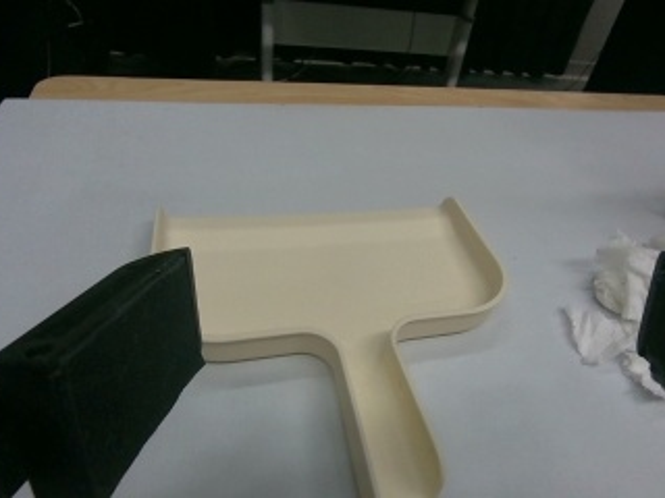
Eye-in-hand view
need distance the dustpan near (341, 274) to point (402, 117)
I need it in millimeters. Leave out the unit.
217
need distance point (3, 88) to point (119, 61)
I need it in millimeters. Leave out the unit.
737
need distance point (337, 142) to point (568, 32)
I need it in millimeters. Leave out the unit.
2479
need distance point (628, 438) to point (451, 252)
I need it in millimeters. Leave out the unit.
128
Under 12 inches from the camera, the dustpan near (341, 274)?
yep
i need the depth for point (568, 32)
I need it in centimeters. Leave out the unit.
223.7
